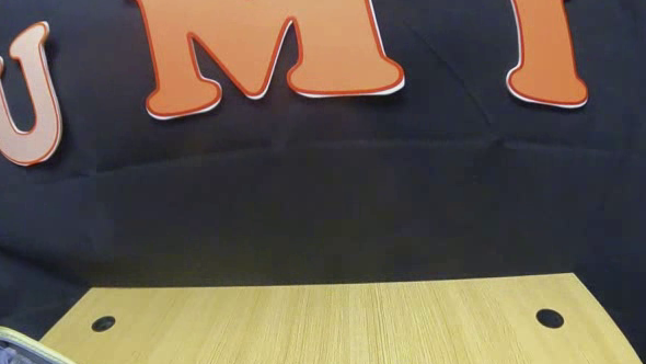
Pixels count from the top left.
The distance of the wooden table at [407, 351] from pixel [244, 70] is about 19.5 inches.
From the viewpoint of this photo, the wooden table at [407, 351] is 18.2 inches away.
When pixel [441, 356] and pixel [173, 246] are compared by camera distance, the farther is pixel [173, 246].
Pixel [134, 337] sits 19.9 inches from the camera.
